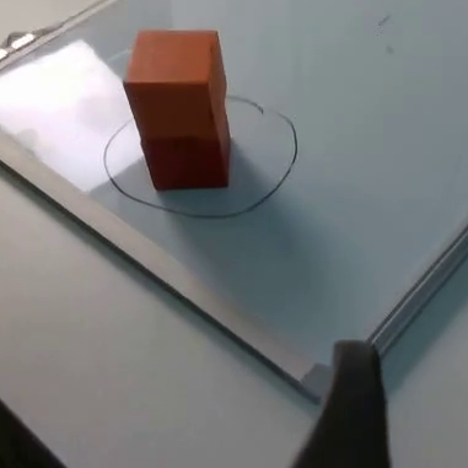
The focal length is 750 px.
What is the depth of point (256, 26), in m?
0.628
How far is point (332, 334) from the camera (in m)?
0.435
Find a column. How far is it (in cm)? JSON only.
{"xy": [179, 108], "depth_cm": 44.6}
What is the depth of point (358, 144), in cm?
53.4
